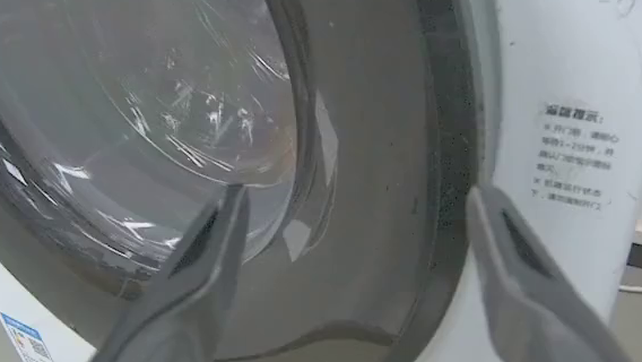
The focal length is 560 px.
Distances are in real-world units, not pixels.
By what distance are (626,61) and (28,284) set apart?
470 millimetres

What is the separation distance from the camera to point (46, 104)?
0.44 meters

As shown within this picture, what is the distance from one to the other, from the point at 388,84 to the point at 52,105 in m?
0.33

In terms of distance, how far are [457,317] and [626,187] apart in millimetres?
122

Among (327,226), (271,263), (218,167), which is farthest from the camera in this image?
(218,167)

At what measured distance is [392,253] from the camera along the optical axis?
0.807 ft

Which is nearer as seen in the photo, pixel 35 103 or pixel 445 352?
pixel 445 352

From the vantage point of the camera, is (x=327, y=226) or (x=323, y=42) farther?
(x=327, y=226)

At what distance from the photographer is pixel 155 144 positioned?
421 mm

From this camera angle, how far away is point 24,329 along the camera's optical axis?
0.64 m

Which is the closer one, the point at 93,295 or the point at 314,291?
the point at 314,291

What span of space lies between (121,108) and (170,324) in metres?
0.37

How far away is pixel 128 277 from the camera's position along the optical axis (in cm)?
40.8

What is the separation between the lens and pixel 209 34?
1.102 feet

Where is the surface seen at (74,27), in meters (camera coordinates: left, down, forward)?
(0.175, -0.109, 0.396)

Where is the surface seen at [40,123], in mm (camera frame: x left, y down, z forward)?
(224, -46, 447)

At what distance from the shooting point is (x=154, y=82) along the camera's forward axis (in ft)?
1.27

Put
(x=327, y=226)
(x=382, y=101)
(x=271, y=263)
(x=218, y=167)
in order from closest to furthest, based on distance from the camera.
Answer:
(x=382, y=101) < (x=327, y=226) < (x=271, y=263) < (x=218, y=167)

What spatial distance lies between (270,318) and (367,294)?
0.273 feet

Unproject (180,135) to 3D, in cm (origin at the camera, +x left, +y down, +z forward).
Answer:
(10.1, -3.3, 40.1)

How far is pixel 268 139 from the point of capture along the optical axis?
344 millimetres

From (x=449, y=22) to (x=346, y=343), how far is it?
0.592 ft

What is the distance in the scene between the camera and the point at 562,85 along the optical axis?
0.21 metres
